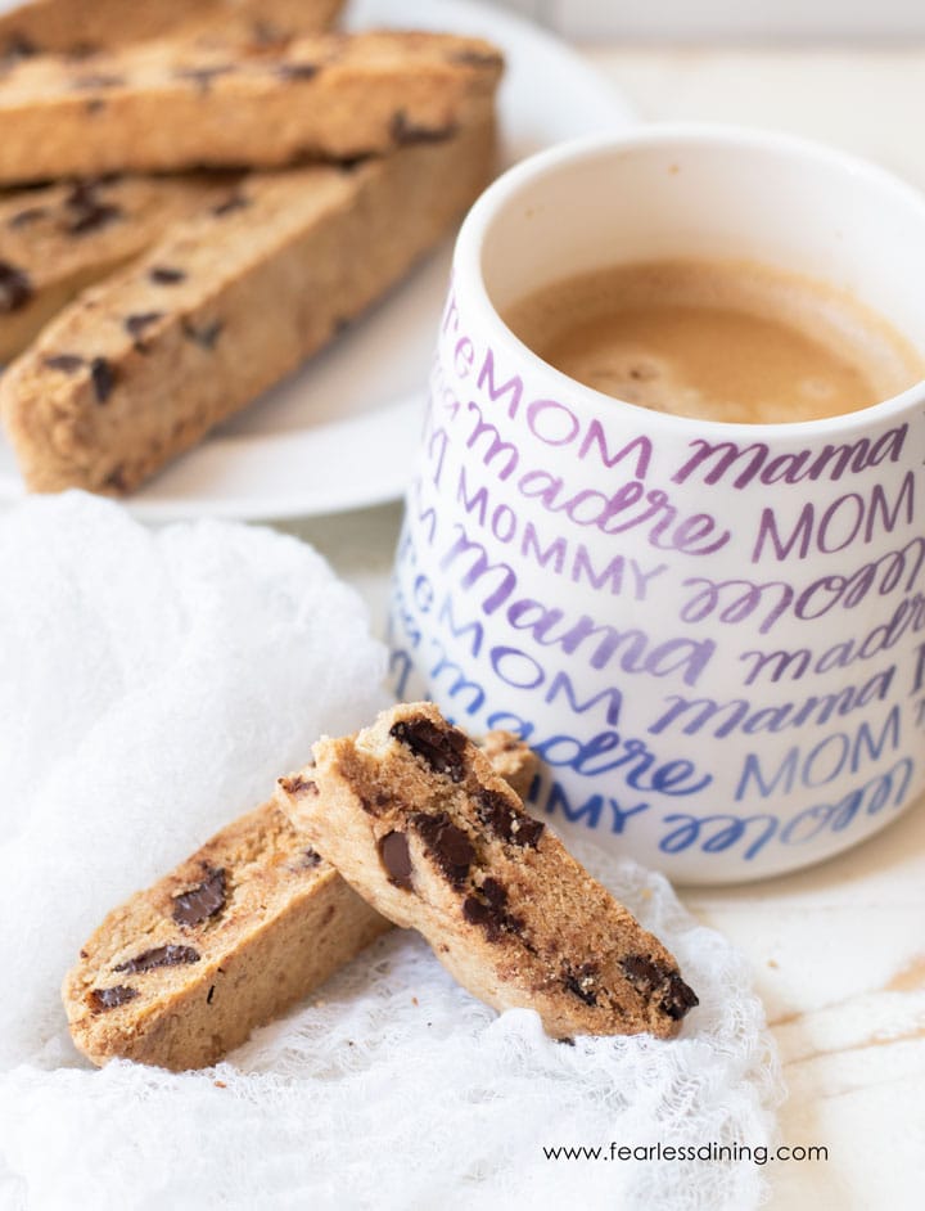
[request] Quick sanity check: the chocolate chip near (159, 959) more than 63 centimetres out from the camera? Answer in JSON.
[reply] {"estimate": false}
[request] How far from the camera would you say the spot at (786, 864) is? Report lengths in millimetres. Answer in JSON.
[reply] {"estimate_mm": 372}
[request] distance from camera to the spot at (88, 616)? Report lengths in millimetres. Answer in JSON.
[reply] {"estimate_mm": 385}
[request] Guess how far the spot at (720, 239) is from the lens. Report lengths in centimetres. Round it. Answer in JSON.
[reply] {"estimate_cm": 38}
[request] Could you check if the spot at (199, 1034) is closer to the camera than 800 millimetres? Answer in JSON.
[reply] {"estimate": true}
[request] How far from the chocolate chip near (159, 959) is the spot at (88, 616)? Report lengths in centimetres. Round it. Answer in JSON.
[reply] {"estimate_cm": 7}
